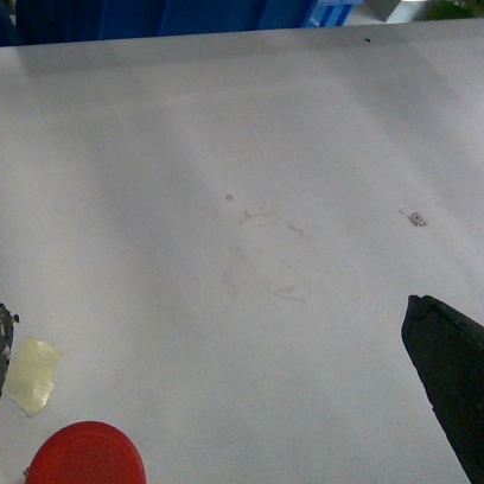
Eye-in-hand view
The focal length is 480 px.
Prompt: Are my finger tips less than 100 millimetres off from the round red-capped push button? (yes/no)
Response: Yes

